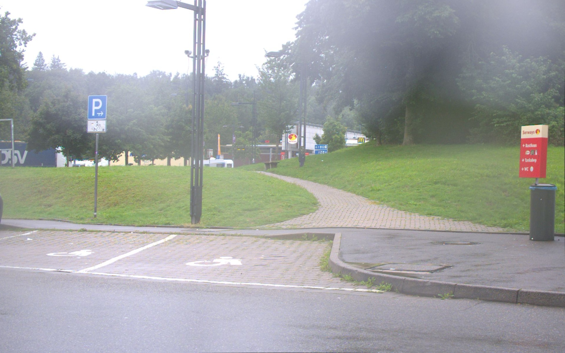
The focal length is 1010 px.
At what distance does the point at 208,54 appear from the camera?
23269 mm

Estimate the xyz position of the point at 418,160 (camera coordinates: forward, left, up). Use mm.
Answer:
(37419, -5100, 473)

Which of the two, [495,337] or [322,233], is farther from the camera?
[322,233]

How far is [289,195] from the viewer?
26.7m

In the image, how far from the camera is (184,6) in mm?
22069

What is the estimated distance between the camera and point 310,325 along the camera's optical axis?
31.2ft

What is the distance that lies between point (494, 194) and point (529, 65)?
45.5 feet

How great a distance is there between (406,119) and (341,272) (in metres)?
37.1

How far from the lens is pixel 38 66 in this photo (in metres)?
55.8

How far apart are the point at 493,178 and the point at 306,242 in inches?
473

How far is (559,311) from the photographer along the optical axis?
10376mm

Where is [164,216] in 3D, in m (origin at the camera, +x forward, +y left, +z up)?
(25.39, 2.91, -1.10)

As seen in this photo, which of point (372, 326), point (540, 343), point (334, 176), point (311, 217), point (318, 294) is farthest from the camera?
point (334, 176)

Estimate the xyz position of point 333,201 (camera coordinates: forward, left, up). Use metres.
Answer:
(26.92, -1.42, -0.77)

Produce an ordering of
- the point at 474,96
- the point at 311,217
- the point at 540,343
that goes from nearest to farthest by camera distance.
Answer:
the point at 540,343 → the point at 311,217 → the point at 474,96

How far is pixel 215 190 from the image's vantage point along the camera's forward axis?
1076 inches

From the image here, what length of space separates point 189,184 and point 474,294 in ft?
58.9

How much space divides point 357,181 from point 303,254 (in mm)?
18637

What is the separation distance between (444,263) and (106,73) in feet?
44.6

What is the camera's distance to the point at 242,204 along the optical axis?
83.9ft

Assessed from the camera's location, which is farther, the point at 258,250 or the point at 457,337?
the point at 258,250

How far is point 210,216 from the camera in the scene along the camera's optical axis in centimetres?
2447

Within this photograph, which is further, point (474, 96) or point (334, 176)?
point (474, 96)
